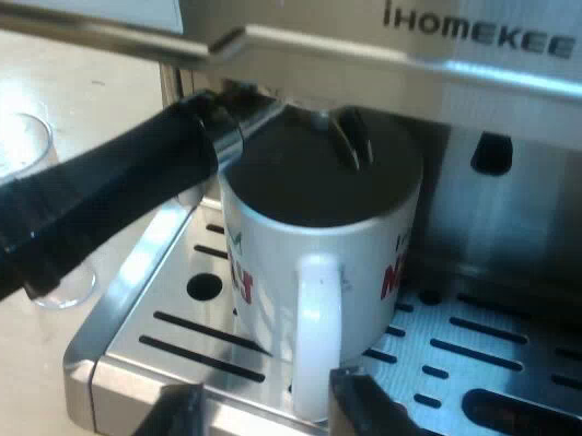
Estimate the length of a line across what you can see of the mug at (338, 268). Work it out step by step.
Physical size ≈ 7.4 cm
Edges: (231, 275), (401, 265)
Size in the image = √((401 - 231)² + (275 - 265)²) = 170 px
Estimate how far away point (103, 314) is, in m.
0.343
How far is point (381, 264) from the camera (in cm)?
26.8
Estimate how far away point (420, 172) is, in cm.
26.2
